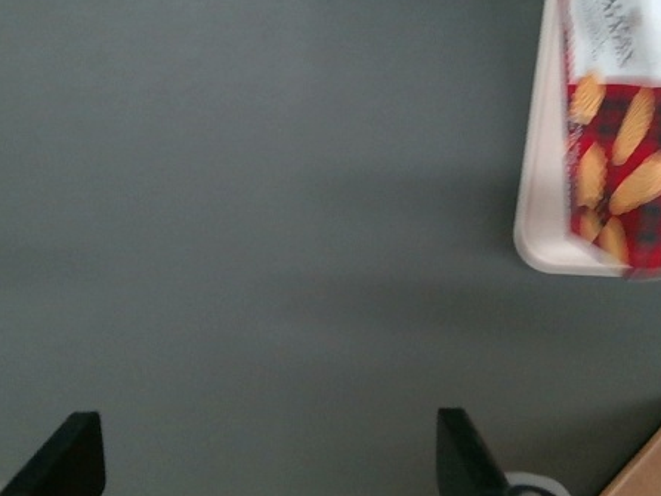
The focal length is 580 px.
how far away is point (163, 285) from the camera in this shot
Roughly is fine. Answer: 49 centimetres
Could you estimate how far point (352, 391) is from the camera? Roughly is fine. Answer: 52 centimetres
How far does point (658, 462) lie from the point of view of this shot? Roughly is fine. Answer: 51 centimetres
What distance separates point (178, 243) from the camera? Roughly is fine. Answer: 48 centimetres
